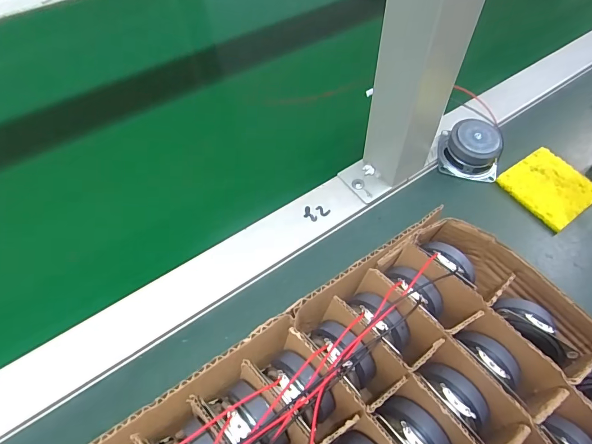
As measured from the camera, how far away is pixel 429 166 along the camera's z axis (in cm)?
32.0

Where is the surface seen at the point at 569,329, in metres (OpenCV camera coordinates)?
(0.170, 0.067, 0.211)

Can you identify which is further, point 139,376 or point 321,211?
point 321,211

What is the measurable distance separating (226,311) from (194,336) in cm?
2.5

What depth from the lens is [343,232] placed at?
11.24 inches

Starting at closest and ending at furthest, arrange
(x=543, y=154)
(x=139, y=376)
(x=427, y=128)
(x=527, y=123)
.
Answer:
(x=139, y=376), (x=427, y=128), (x=543, y=154), (x=527, y=123)

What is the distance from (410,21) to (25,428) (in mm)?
330

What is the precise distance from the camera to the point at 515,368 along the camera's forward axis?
0.191 m

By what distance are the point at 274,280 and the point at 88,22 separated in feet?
1.274

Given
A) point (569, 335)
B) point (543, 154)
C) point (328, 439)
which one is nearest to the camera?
point (328, 439)

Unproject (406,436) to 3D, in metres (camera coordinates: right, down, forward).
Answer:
(0.054, 0.105, 0.173)

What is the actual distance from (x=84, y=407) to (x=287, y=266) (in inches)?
5.92

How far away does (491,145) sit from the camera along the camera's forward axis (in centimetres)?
29.6

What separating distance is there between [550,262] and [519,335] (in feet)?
0.415

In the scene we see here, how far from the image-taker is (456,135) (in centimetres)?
30.4

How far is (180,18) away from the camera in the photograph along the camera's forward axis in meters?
0.501

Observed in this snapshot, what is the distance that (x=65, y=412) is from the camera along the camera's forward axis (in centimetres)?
23.7

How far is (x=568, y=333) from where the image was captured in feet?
0.701

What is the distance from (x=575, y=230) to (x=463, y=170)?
0.101 metres

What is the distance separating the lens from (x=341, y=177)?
1.044ft

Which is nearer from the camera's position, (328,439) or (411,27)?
(328,439)

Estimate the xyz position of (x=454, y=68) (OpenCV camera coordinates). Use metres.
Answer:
(0.105, -0.101, 0.236)

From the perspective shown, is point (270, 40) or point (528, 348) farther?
point (270, 40)
